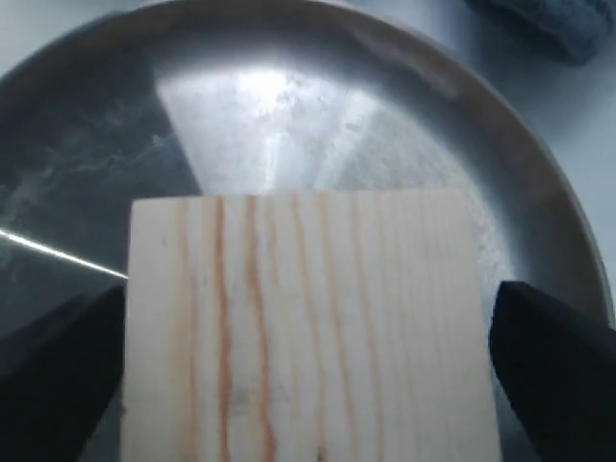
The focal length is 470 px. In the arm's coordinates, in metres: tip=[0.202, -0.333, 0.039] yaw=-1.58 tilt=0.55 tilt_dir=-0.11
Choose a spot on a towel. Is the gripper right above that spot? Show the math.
Towel: pixel (568, 29)
Spot straight below the gripper: (313, 336)
Offset right in the image ~ 0.103 m
Offset up in the image ~ 0.112 m
Image right, in the arm's axes = (cos(yaw), sin(yaw)) = (cos(-1.58), sin(-1.58)) = (-0.009, -1.000)
Image up, in the arm's axes = (-sin(yaw), cos(yaw)) = (1.000, -0.009)
Move = offset right * image right + offset up * image up = 0.103 * (-0.009, -1.000) + 0.112 * (1.000, -0.009) = (0.111, -0.104) m
Target = tip + move = (0.202, -0.333) + (0.111, -0.104) = (0.313, -0.437) m
Length of the move = sqrt(0.111**2 + (-0.104)**2) = 0.152 m
Lined up (within 0.02 m)? 0.152 >= 0.02, so no
